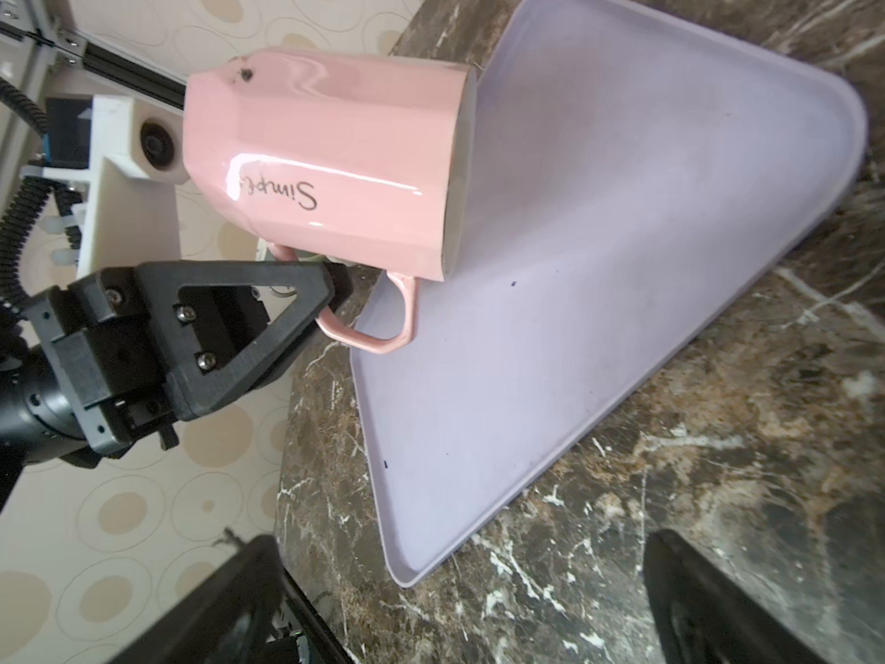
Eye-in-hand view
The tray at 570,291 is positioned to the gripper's right.
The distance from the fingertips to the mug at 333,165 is 13.0 cm.
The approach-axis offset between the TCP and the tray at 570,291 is 15.2 cm.
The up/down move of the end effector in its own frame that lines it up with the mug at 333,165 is 7.5 cm up.
